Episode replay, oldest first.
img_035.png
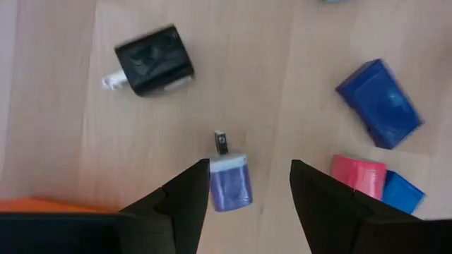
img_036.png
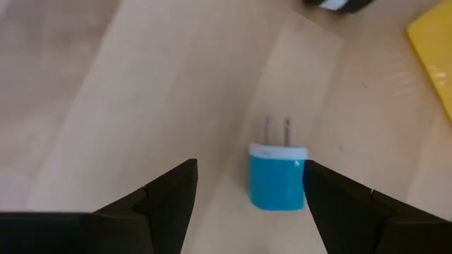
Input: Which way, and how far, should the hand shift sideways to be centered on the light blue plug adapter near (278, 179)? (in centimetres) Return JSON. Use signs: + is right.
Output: {"right_cm": 1.6}
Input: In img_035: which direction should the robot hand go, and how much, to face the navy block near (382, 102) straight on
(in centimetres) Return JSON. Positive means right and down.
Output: {"right_cm": 10.5, "down_cm": -1.6}
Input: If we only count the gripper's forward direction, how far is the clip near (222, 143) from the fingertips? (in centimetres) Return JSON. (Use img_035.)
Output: {"value_cm": 5.9}
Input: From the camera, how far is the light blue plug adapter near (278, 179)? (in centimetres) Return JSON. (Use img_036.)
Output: {"value_cm": 12.0}
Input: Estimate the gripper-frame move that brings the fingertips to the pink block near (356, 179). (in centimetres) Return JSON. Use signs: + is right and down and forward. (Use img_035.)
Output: {"right_cm": 8.1, "down_cm": 3.3, "forward_cm": 4.3}
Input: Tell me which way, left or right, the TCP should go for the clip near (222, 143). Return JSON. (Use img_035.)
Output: {"value": "left"}
